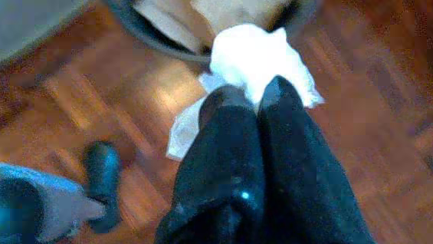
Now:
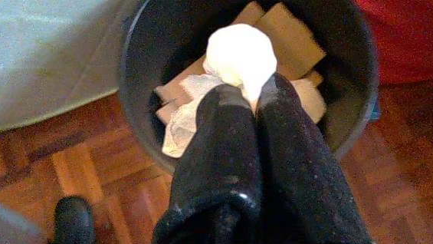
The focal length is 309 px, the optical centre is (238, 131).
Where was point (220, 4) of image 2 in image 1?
out of view
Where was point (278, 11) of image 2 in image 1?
out of view
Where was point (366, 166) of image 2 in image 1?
[336, 21]
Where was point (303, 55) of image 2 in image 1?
out of view
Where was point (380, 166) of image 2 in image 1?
[348, 18]
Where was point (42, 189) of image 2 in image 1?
[48, 114]
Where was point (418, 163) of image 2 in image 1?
[382, 6]
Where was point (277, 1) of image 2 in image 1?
out of view
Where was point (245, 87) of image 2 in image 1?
moved
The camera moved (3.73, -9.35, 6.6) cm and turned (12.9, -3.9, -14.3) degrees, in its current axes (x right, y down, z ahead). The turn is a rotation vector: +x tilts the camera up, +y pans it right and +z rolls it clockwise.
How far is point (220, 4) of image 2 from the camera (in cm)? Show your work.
Same point in image 1: out of view, so can't triangulate
Depth ≈ 43.0 cm
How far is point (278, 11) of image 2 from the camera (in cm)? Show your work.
Same point in image 1: out of view, so can't triangulate
Depth ≈ 41.9 cm
